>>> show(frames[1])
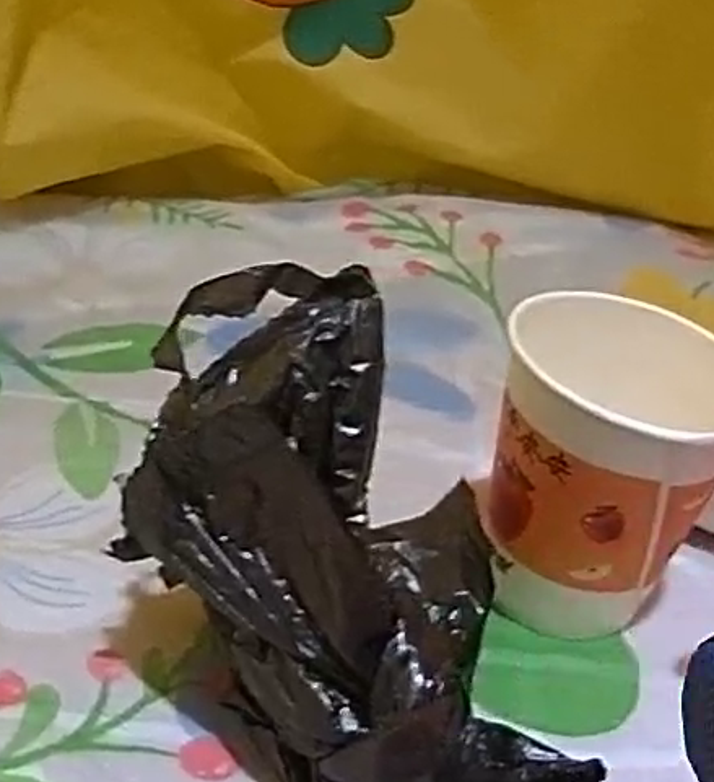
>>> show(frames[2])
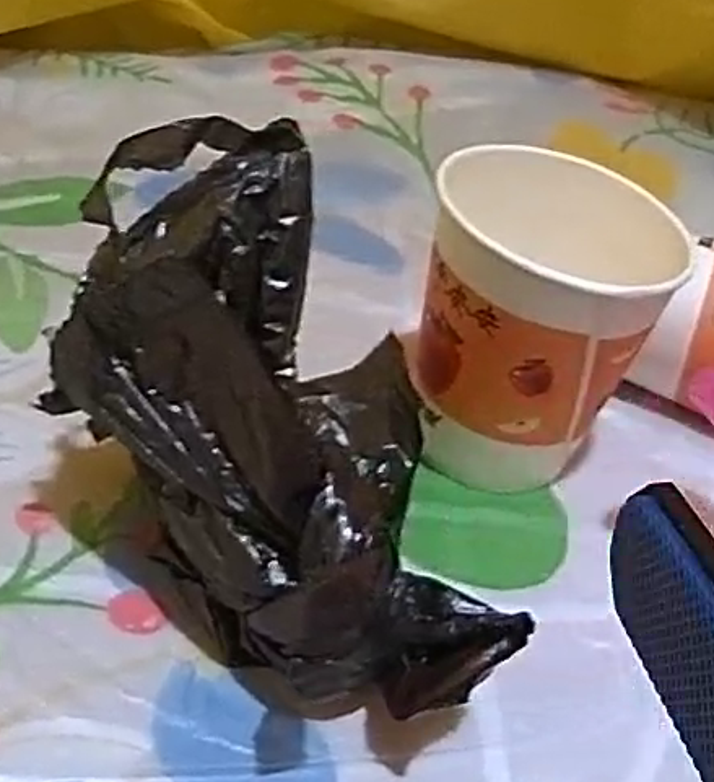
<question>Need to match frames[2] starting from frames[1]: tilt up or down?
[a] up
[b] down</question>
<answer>[b]</answer>
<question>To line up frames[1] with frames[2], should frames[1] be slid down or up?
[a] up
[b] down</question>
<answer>[a]</answer>
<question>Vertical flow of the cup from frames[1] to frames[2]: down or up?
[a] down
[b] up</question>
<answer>[b]</answer>
